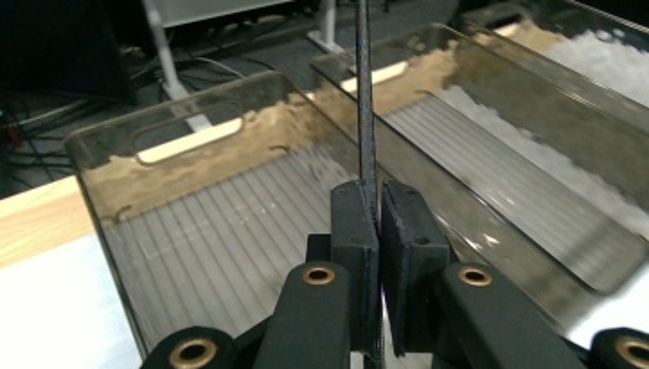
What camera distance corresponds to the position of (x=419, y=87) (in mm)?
408

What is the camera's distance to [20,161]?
4.127 feet

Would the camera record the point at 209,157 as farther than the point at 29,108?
No

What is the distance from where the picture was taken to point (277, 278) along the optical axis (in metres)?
0.265

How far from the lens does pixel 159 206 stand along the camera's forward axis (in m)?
0.307

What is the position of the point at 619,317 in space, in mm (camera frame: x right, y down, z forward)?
(197, 89, 251)

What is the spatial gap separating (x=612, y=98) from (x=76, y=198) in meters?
0.447

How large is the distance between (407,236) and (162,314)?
0.218 metres

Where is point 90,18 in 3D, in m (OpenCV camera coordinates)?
(-0.673, -0.477, 1.147)

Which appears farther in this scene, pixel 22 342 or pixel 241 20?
pixel 241 20

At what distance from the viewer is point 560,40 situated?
1.520 ft

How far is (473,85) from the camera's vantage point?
1.229ft

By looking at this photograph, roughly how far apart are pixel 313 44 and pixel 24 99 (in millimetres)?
1163

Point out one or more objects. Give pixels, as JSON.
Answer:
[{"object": "thin black chopstick", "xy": [364, 89]}]

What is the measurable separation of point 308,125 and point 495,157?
18.0cm

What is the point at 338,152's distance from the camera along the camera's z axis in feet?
0.899

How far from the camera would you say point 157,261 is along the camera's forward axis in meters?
0.273

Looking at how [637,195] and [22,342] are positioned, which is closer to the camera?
[22,342]
